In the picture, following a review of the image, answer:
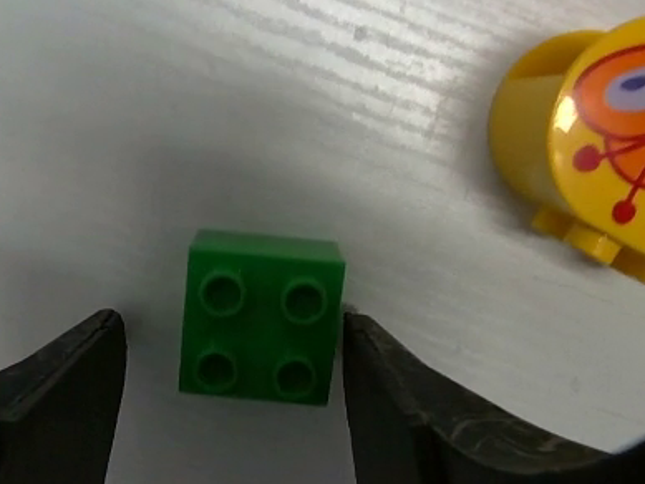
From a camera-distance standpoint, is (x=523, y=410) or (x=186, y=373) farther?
(x=523, y=410)

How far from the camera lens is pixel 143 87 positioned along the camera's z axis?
5.44 inches

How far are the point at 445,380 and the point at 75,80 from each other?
9.8 centimetres

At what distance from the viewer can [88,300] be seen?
14.7cm

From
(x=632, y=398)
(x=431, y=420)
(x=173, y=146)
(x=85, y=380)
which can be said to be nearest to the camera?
(x=431, y=420)

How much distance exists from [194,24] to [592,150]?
8.1 cm

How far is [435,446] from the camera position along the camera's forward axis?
7.7 centimetres

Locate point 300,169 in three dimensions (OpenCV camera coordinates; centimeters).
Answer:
(-0.5, -1.6, 14.5)

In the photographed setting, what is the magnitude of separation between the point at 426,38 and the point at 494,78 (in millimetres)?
17

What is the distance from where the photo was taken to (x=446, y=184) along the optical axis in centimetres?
14.8

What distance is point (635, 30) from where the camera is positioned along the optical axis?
0.370 feet

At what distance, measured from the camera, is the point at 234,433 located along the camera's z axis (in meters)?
0.157

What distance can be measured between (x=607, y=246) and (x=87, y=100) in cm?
10.9

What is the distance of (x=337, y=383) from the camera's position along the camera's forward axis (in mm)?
156

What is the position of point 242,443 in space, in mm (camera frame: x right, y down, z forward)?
(-20, 49, 157)

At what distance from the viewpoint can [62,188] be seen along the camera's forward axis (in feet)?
0.463

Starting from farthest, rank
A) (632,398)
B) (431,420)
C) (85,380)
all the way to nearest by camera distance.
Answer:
(632,398) → (85,380) → (431,420)

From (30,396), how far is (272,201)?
7.1cm

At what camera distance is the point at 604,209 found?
11.8 cm

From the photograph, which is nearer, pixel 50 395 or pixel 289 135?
pixel 50 395

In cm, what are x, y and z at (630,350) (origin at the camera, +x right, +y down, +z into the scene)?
(7.2, 2.6, 16.0)

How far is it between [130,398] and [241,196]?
5.6 centimetres

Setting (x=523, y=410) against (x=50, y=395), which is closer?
(x=50, y=395)
